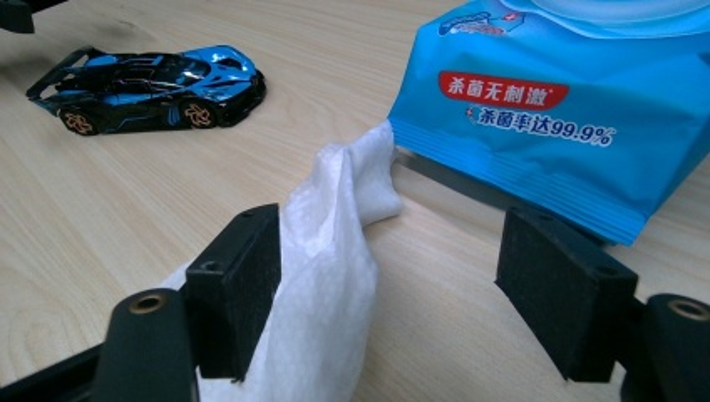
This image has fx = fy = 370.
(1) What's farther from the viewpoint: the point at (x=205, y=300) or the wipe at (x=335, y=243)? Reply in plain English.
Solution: Of the pair the point at (x=205, y=300) and the wipe at (x=335, y=243), the one farther out is the wipe at (x=335, y=243).
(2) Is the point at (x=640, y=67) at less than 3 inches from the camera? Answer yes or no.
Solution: No.
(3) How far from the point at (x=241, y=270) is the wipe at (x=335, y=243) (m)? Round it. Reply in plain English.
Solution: Going straight from the wipe at (x=335, y=243) to the point at (x=241, y=270) covers 0.06 meters.
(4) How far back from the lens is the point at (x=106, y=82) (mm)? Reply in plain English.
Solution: The estimated depth of the point at (x=106, y=82) from the camera is 242 millimeters.
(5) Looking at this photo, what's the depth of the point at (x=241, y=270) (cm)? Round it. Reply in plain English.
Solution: The point at (x=241, y=270) is at a depth of 7 centimeters.
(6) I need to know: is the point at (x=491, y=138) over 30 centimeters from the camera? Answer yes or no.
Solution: No.
